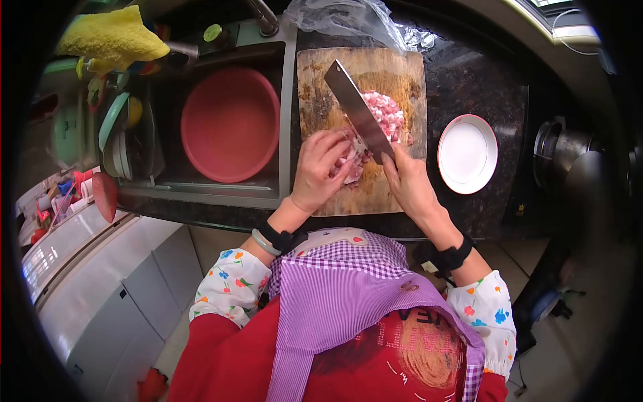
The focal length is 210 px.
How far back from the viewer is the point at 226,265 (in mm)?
276

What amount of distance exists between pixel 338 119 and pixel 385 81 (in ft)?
0.39

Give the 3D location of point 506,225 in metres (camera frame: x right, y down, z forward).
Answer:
(0.557, 0.080, 0.464)

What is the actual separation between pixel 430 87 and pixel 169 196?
28.12 inches

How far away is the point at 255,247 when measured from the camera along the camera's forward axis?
31.7 centimetres

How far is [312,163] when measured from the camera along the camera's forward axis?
315 millimetres

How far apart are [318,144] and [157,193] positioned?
52.9 centimetres

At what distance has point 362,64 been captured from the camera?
0.32 metres

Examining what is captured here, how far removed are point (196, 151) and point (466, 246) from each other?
678mm

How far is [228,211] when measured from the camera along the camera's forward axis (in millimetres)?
459

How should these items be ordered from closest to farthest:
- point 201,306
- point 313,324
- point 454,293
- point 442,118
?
point 313,324
point 201,306
point 454,293
point 442,118

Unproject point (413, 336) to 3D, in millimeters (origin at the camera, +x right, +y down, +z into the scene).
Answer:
(81, 132, 155)

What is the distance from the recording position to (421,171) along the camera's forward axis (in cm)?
27.0

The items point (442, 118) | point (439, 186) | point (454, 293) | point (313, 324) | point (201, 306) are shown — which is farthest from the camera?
point (439, 186)

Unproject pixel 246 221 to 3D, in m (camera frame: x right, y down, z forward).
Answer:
(-0.200, 0.051, 0.464)

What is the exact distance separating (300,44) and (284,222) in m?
0.35

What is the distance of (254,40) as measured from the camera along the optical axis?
31.3 cm

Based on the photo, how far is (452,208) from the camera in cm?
44.4

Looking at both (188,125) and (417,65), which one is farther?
(188,125)

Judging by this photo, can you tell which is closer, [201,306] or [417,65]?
[201,306]

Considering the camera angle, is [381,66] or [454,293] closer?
[454,293]

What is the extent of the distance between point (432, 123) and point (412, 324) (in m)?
0.38

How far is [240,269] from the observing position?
287mm
